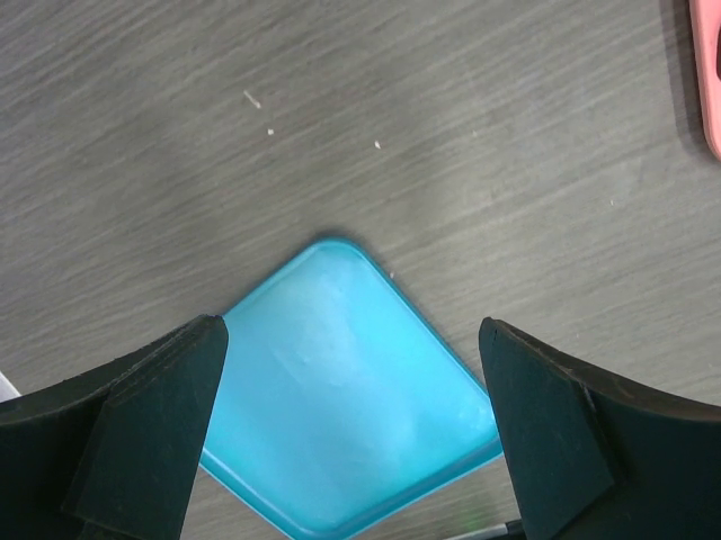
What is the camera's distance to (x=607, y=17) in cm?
20.1

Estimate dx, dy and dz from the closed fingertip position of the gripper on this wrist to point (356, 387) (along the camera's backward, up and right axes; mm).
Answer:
(-134, -55, 0)

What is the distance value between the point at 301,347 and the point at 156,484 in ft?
0.576

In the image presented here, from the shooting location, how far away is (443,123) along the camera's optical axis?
222mm

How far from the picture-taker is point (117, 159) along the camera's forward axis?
0.777 feet

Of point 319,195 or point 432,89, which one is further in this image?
point 319,195

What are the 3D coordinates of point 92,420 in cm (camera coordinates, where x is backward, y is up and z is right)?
(-7.5, -2.5, -4.6)

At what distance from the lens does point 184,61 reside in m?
0.217

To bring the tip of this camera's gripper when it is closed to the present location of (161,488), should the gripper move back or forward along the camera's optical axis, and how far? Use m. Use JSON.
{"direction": "back", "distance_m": 0.048}

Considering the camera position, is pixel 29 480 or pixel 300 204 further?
pixel 300 204

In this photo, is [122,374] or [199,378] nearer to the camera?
[122,374]

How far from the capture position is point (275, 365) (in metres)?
0.280

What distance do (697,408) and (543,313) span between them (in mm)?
192

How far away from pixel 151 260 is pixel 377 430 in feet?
0.587

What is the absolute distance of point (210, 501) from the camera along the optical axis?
0.330m

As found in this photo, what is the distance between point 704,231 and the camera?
236mm

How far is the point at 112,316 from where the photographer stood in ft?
0.898

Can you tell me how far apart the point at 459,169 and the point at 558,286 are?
0.090 meters

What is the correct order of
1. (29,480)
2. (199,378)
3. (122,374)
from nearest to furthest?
(29,480) → (122,374) → (199,378)

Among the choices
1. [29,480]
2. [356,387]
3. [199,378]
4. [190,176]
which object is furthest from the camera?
[356,387]

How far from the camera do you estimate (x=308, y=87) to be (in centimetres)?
21.9

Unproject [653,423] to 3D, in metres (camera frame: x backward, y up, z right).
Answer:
(-0.063, -0.022, 0.042)

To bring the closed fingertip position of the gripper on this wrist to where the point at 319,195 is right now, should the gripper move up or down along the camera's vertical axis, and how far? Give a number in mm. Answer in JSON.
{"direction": "up", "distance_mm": 60}

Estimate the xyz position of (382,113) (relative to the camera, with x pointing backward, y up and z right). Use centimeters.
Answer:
(-22.2, 8.0, 1.1)

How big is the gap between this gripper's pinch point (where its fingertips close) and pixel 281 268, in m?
0.116

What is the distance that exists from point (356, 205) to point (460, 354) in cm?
11.2
